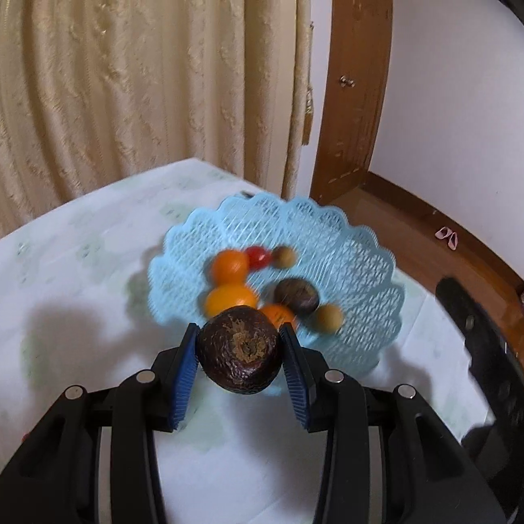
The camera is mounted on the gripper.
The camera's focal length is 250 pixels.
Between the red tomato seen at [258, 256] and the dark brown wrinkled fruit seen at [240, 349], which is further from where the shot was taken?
red tomato
